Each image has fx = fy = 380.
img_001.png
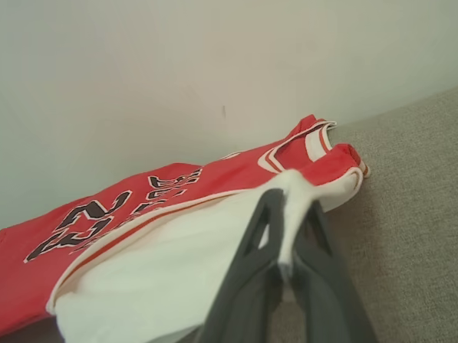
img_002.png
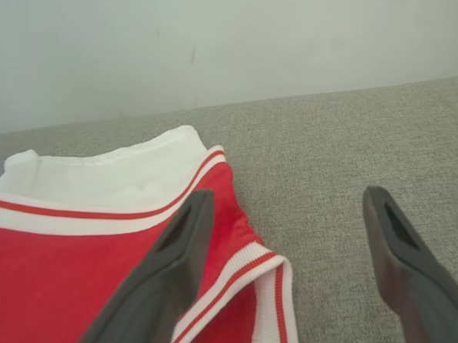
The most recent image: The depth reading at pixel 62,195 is 195 mm.
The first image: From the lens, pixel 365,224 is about 192 mm away.
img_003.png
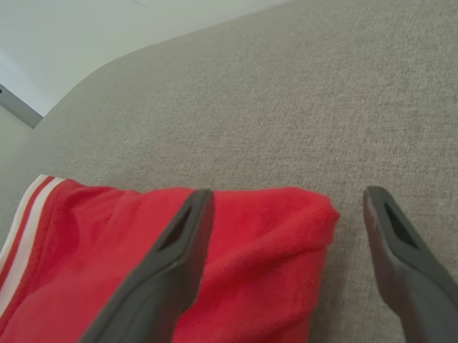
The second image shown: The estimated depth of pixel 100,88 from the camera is 440 mm.
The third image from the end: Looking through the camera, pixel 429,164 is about 200 mm away.
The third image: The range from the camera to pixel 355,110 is 159 mm.
